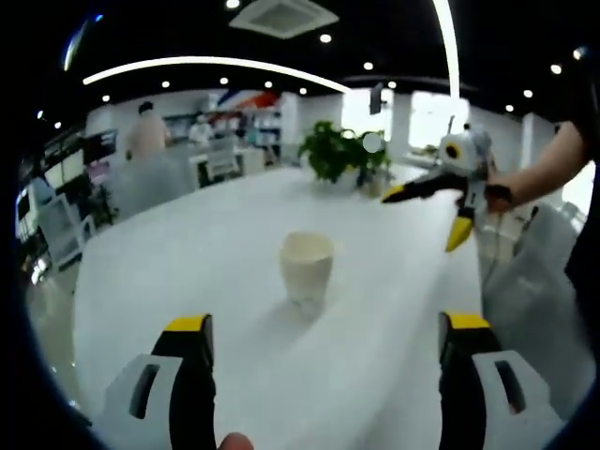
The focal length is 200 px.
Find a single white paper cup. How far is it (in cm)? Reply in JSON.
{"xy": [306, 267], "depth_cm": 23.6}
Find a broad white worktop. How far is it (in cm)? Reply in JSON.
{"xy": [187, 272], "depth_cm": 35.3}
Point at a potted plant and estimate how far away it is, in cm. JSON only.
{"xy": [336, 155], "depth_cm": 72.6}
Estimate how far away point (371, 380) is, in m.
0.192
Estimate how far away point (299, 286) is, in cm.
25.6
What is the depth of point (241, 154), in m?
2.647
